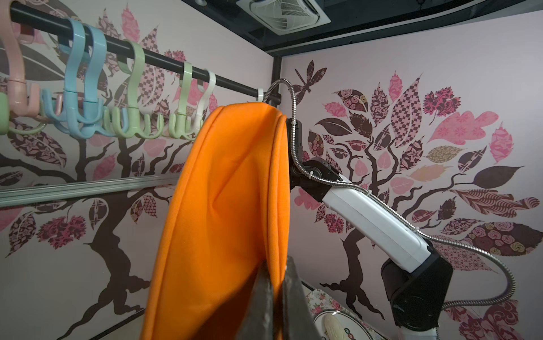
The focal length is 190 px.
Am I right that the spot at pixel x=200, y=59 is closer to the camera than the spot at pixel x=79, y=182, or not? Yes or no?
no
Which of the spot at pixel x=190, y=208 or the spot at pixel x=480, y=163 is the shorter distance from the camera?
the spot at pixel x=190, y=208
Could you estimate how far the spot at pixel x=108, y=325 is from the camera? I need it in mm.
594mm
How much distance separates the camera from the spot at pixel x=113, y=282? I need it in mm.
598mm
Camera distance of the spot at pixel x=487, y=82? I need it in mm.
528mm
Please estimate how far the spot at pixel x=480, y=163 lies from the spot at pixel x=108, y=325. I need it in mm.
1211mm
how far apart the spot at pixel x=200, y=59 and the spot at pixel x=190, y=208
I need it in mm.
707mm
